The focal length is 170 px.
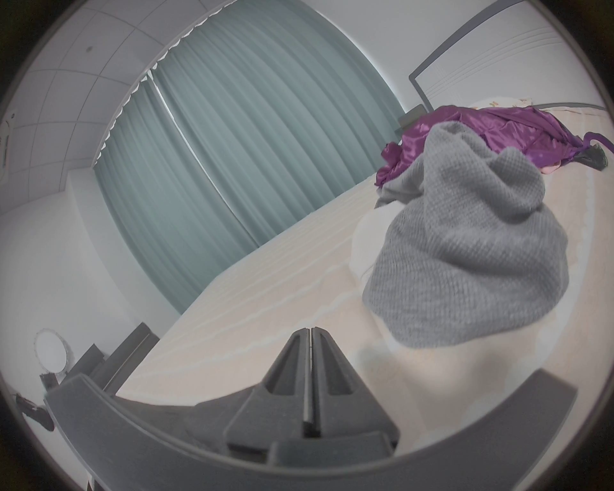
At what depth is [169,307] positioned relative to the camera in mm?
1770

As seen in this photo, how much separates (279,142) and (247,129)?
11.84 inches

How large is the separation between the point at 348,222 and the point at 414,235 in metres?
0.302

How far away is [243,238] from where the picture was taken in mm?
1478

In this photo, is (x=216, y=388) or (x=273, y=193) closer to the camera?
(x=216, y=388)

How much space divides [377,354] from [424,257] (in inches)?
3.16

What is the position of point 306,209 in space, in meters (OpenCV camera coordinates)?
(0.002, -0.300, 1.379)

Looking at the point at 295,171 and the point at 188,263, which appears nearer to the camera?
the point at 295,171

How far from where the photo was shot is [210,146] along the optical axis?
1.189 metres

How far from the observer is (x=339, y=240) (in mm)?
345

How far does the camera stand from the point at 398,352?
9.8 centimetres

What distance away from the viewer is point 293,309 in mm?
229

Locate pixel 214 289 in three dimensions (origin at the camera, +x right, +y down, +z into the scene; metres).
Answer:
(-0.478, 0.225, 0.775)

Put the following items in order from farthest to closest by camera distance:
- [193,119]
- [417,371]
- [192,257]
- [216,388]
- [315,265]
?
[192,257] > [193,119] > [315,265] > [216,388] > [417,371]

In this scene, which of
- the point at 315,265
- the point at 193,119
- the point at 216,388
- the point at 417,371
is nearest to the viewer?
the point at 417,371

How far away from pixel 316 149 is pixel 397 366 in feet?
4.630

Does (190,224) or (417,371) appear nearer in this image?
(417,371)

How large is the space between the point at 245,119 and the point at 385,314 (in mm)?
1585

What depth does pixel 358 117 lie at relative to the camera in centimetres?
111.3

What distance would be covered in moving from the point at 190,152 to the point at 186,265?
1188 mm

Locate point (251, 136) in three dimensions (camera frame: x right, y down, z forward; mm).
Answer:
(-449, -896, 1170)

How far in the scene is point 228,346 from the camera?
232mm

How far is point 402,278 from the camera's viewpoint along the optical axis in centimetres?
11.5
